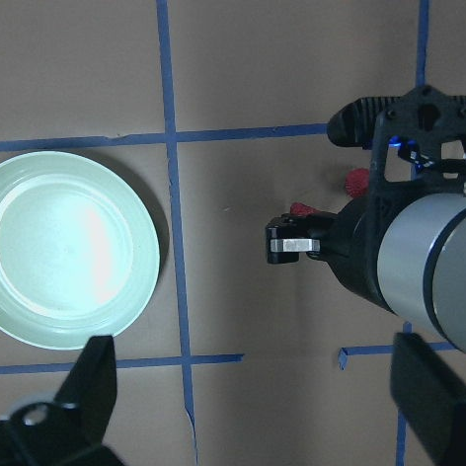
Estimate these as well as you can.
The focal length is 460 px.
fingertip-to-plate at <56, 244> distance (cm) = 35.4
